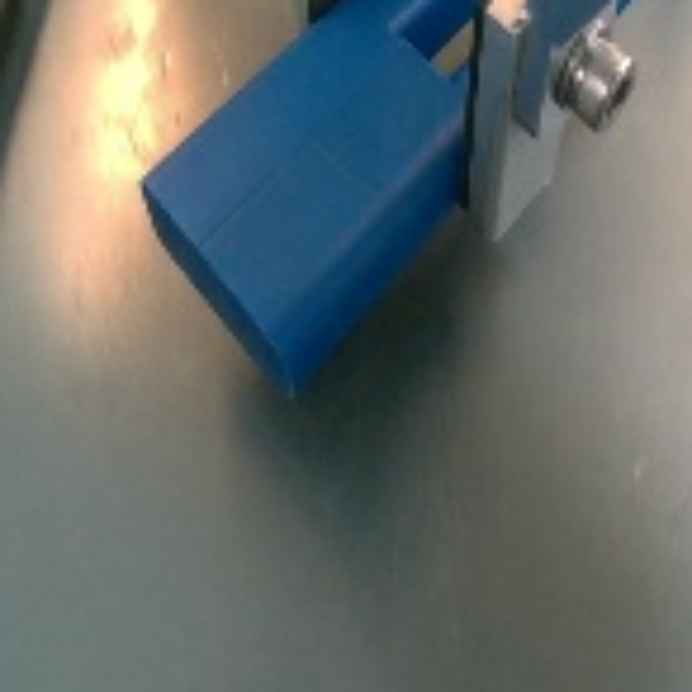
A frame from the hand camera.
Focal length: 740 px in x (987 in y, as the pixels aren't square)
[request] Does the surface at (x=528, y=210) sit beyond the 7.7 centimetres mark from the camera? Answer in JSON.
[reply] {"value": true}
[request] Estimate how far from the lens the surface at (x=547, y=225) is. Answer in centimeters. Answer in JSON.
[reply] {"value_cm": 16.1}
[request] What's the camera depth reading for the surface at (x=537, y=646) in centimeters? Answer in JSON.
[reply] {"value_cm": 12.6}
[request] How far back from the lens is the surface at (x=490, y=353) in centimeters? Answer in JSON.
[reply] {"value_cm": 14.9}
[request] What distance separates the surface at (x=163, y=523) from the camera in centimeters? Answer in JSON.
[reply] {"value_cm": 13.9}
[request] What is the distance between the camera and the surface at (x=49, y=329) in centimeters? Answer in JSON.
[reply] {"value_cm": 15.7}
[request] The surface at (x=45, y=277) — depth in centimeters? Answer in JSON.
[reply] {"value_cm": 16.3}
